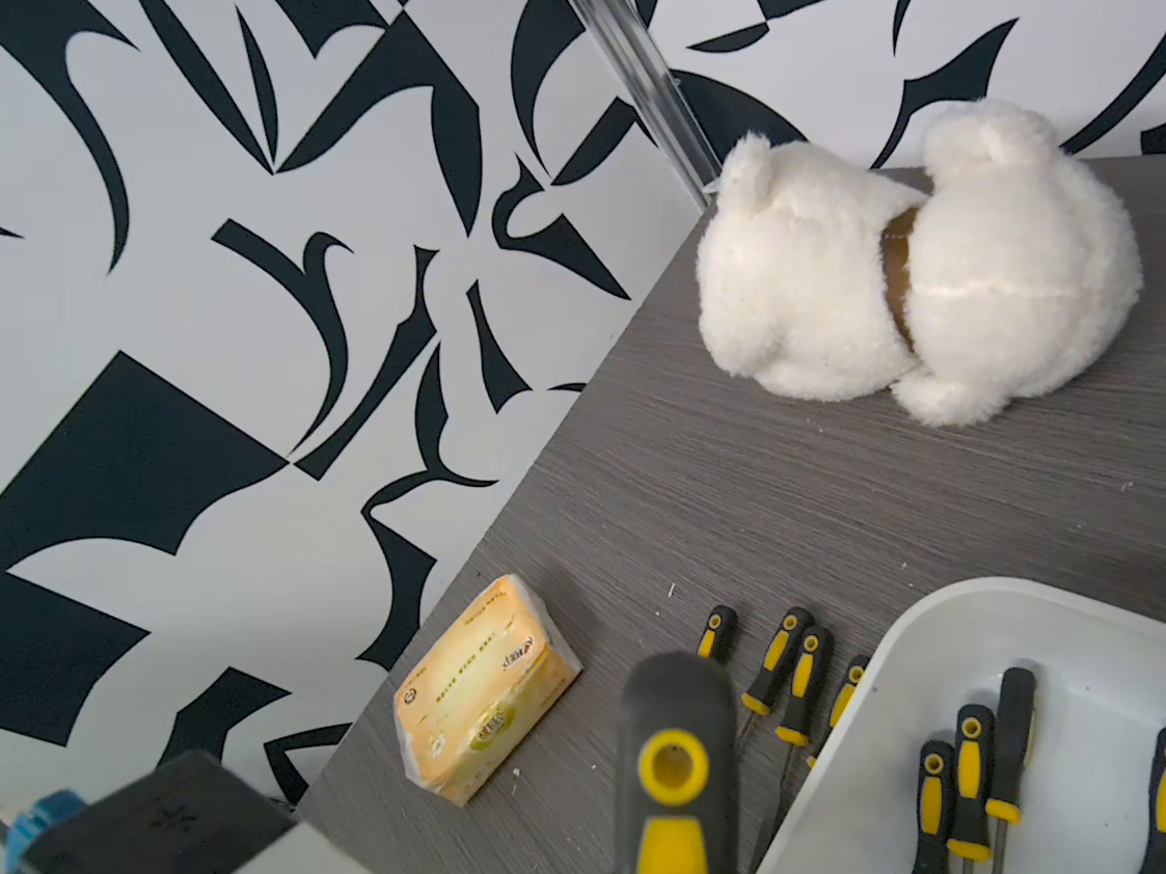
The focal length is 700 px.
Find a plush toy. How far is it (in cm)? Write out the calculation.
Location: (955, 299)
Opposite edges: (701, 303), (1133, 238)
Span in pixels = √((1133 − 701)² + (303 − 238)²) = 437 px
Actual span ≈ 22.1 cm
Depth = focal length × actual span ÷ span in pixels = 700 × 22.1 ÷ 437 = 35.4 cm
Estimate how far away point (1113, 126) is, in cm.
45.5
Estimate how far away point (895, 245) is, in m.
0.370
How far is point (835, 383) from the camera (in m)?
0.437
